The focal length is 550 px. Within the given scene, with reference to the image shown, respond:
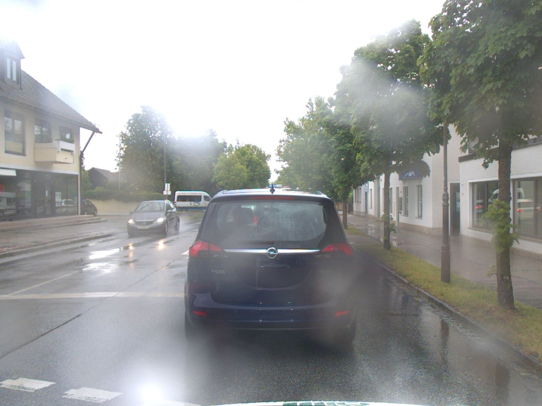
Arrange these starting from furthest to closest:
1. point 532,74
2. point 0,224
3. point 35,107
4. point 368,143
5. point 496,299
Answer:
point 35,107
point 0,224
point 368,143
point 496,299
point 532,74

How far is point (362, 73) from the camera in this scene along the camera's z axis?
1455 cm

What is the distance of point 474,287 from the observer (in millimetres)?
9182

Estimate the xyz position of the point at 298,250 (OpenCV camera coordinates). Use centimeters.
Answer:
(26, 42, 515)

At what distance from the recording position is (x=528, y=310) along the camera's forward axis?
6.86m

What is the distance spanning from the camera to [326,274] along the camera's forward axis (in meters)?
5.15

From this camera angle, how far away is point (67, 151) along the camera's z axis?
33.8m

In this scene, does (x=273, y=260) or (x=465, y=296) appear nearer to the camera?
(x=273, y=260)

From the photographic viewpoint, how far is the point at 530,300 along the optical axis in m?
7.52

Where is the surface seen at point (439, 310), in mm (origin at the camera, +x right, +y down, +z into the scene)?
(2443, 1488, 7807)

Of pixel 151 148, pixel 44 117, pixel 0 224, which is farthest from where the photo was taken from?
pixel 151 148

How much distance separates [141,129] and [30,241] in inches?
1453

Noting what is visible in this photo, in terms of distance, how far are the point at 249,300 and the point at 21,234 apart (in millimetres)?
22552

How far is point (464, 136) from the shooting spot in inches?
282

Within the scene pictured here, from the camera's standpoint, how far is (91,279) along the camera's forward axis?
11.2 metres

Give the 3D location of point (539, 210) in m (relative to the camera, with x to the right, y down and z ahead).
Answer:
(6.95, 0.18, 13.88)

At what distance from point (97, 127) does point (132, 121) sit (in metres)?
20.0

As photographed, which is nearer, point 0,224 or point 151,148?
point 0,224

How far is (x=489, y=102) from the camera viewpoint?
254 inches

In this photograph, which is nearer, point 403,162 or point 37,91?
point 403,162

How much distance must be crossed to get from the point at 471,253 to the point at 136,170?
4499 centimetres

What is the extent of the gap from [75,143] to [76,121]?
266cm

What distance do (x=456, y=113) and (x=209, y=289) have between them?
13.7 feet
